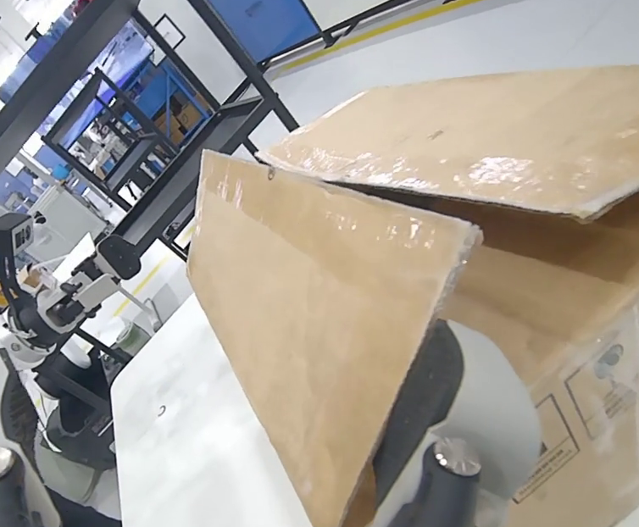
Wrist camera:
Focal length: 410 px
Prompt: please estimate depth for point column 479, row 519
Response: ~7.9 cm.

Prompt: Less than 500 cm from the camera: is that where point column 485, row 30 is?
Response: Yes.

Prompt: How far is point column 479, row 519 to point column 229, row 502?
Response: ~37.7 cm.

